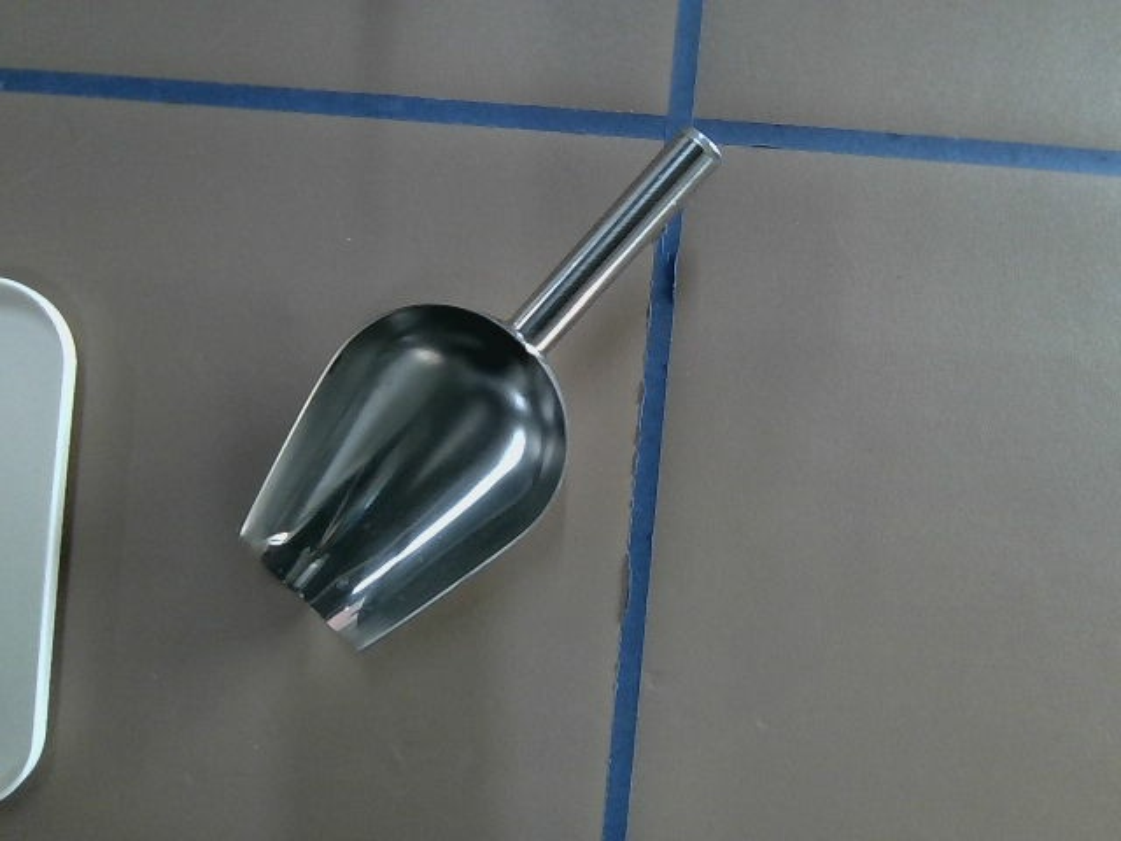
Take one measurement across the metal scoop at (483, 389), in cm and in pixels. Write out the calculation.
True size ≈ 23.4 cm
Edges: (289, 584), (719, 154)
Size in pixels = √((719 - 289)² + (584 - 154)²) = 608 px
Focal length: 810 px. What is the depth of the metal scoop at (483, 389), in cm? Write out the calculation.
Distance from the camera = focal length · true size / size in pixels = 810 · 23.4 / 608 = 31.2 cm
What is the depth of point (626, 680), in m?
0.338
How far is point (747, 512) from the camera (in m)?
0.336
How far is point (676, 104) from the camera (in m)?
0.334
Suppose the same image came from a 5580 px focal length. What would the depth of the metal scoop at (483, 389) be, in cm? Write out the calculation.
Distance from the camera = focal length · true size / size in pixels = 5580 · 23.4 / 608 = 214.8 cm
